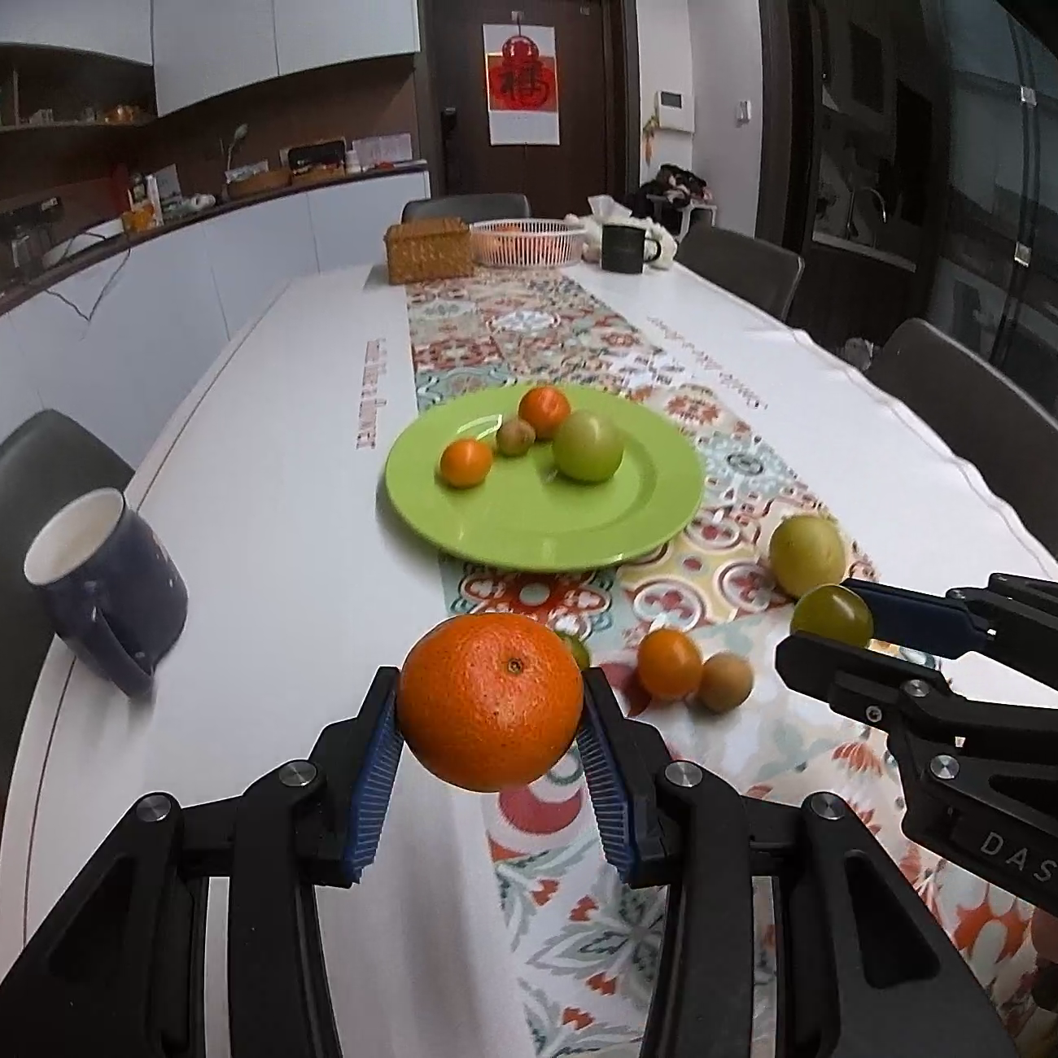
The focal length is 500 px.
Input: Looking at the frame, which way is the black mug seen at [623, 247] from the kiwi, up or down?
Output: up
Input: Assess: is the green tomato seen at [588, 448] too wide for a finger spread of 1 inch? (Y/N)
Output: Y
Input: Is the dark blue mug seen at [107, 588] farther from or closer to the camera than the green tomato seen at [588, 448]? State which.
Output: closer
